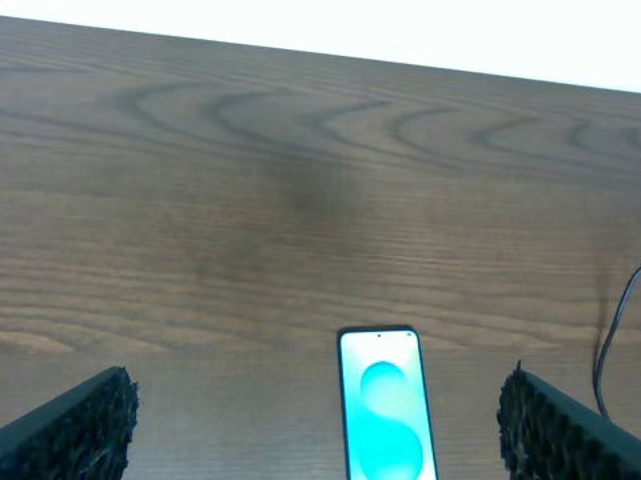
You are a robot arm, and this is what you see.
Find which of the spot at pixel <438, 40> and the spot at pixel <370, 271> lies farther from the camera. -> the spot at pixel <438, 40>
How far is the spot at pixel <102, 176> from me, looking through this camera? -> 41.6cm
Quick one: depth of the spot at pixel <402, 172>? -> 48.2cm
Work out how far the spot at pixel <98, 439> is from the camera's viewpoint. -> 8.1cm
If I'm looking through this camera, how far away is the spot at pixel <203, 328>? -> 37.9cm
